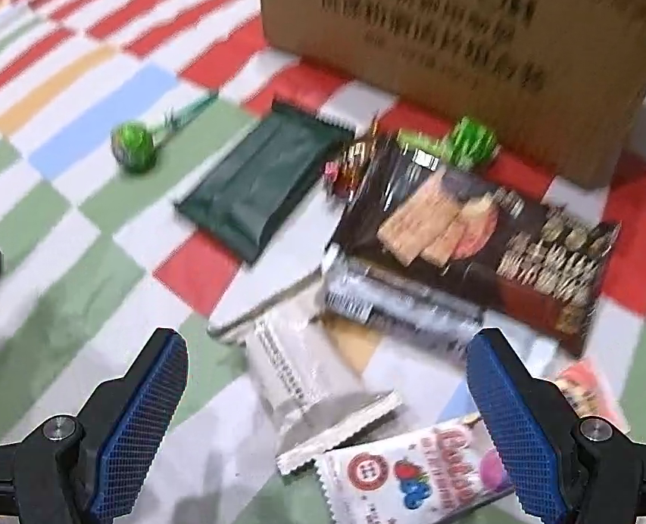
the lollipop at column 137, row 147 range from camera (millimeters)	230
farther item, the white wrapper at column 313, row 374 vs the spot at pixel column 522, row 237	spot at pixel column 522, row 237
greater camera distance (the pink-and-white sachet at column 404, row 488, the spot at pixel column 66, row 168)	spot at pixel column 66, row 168
real distance the spot at pixel column 524, row 140 to the pink-and-white sachet at column 404, row 488 (millimeters)	184
further back: the spot at pixel column 197, row 17 or the spot at pixel column 523, row 276	spot at pixel column 197, row 17
